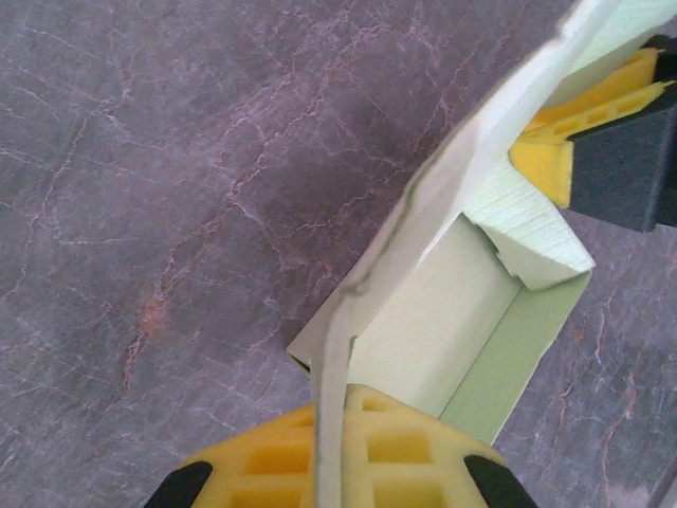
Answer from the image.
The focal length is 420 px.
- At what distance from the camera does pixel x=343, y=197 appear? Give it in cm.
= 21.9
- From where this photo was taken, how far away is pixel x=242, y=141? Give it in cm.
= 19.6
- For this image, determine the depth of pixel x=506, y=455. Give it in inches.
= 10.6
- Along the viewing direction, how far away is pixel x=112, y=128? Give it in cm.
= 17.2
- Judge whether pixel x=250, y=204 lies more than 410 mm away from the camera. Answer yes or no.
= no
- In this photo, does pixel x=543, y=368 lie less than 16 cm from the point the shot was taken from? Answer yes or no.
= no
